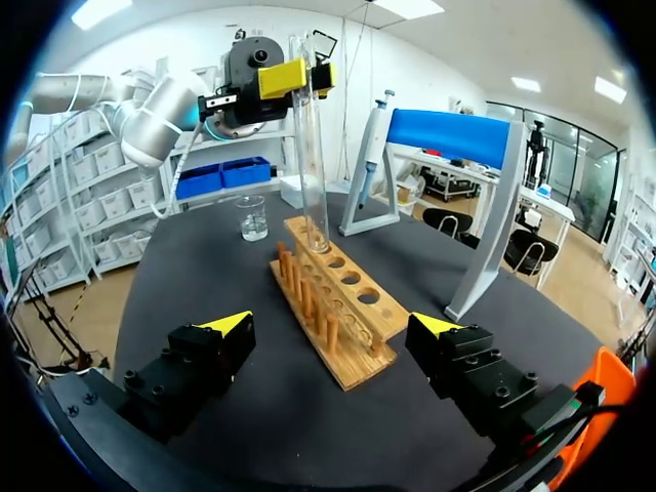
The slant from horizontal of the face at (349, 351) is 1°.
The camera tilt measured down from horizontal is 32°.
